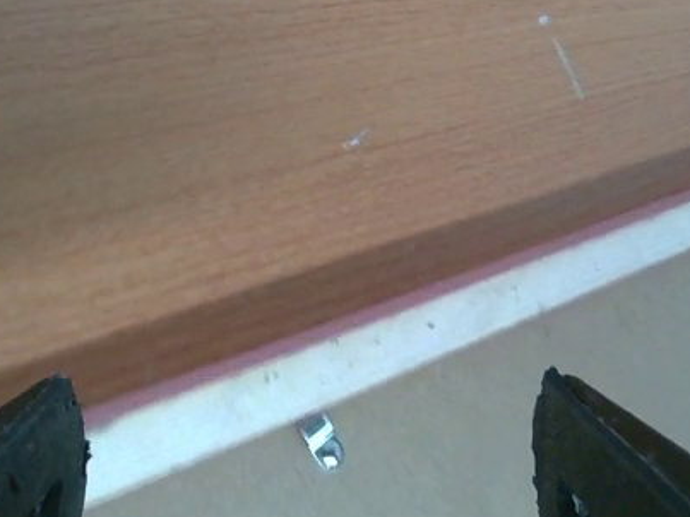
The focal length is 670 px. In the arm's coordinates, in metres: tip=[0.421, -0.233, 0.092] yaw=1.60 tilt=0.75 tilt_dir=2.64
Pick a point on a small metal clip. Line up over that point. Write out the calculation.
Small metal clip: pixel (317, 430)
Where the gripper would land: (182, 374)
Gap right in the image: about 0.038 m
Gap up in the image: about -0.016 m
Image right, in the arm's axes = (cos(yaw), sin(yaw)) = (cos(1.60), sin(1.60)) = (-0.029, 1.000)
Image up, in the arm's axes = (-sin(yaw), cos(yaw)) = (-1.000, -0.029)
Move = gap right * image right + gap up * image up = 0.038 * (-0.029, 1.000) + (-0.016) * (-1.000, -0.029) = (0.015, 0.038) m
Target = tip + move = (0.421, -0.233) + (0.015, 0.038) = (0.436, -0.195) m
Distance to move = sqrt(0.015^2 + 0.038^2) = 0.041 m
Already lined up (within 0.02 m)? 0.041 >= 0.02, so no
